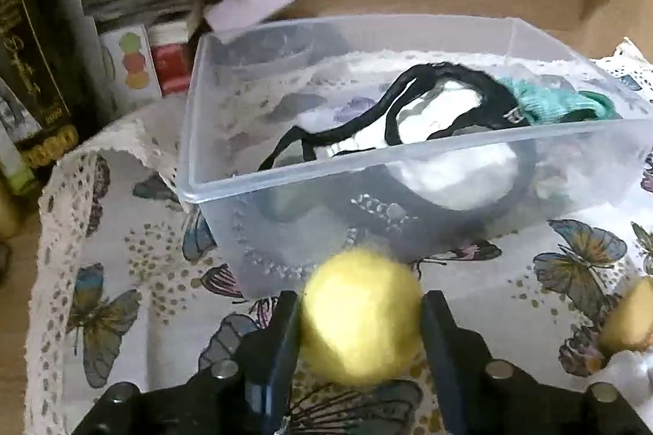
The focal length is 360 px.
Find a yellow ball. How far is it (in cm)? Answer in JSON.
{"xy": [359, 313], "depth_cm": 10.6}
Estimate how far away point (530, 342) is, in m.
0.141
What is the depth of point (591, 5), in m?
0.387
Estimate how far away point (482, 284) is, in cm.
16.4
